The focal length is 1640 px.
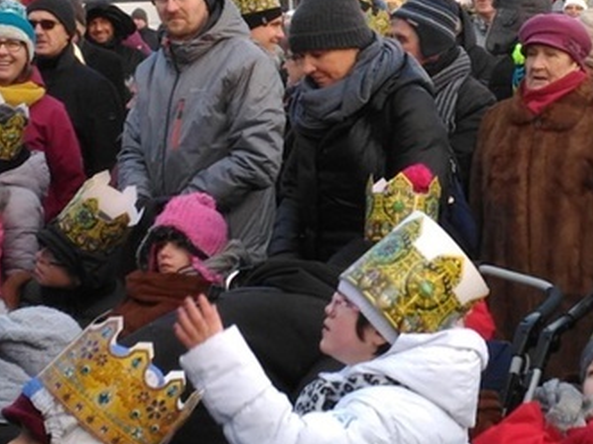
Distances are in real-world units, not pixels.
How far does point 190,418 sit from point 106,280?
160 centimetres

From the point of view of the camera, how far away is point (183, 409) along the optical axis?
4.04 metres

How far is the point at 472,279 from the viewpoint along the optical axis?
397cm

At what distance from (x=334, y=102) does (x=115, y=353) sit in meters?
2.32

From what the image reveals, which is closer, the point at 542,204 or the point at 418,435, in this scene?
the point at 418,435

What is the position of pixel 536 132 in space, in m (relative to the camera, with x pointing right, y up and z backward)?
(0.92, 0.34, -6.25)

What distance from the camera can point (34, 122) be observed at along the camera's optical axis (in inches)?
304

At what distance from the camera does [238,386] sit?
3519 millimetres

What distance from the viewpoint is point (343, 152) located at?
240 inches

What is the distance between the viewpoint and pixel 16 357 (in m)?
4.98

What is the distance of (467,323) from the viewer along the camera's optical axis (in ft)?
16.7

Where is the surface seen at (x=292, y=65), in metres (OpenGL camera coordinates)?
(-0.02, 0.79, -8.33)

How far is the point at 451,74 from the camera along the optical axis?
811 cm

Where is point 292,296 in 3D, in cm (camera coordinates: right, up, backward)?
(-1, -21, -470)

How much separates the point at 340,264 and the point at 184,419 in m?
1.25

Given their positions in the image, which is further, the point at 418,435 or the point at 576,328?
the point at 576,328

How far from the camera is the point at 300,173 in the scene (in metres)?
6.26

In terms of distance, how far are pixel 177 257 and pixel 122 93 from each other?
5935 mm

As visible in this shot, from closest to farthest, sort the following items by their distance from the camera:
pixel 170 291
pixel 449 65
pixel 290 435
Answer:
pixel 290 435 → pixel 170 291 → pixel 449 65

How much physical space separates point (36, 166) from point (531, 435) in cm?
368

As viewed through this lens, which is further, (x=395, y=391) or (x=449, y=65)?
(x=449, y=65)

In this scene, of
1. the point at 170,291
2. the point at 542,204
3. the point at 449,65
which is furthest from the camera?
the point at 449,65

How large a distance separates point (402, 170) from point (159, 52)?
1.64 meters
